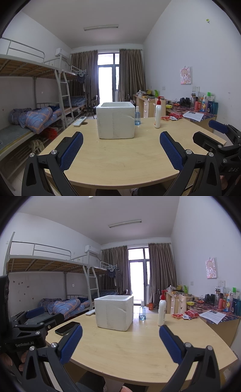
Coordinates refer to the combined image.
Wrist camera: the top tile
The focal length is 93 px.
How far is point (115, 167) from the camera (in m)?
0.248
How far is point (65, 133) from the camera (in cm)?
45.7
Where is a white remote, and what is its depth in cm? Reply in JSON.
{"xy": [79, 121], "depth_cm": 61.8}
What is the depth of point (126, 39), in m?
3.236
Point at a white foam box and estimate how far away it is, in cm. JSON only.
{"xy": [115, 120], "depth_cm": 41.3}
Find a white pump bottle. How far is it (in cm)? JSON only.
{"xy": [158, 115], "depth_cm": 52.9}
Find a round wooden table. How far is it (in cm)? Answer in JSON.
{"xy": [123, 158], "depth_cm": 29.6}
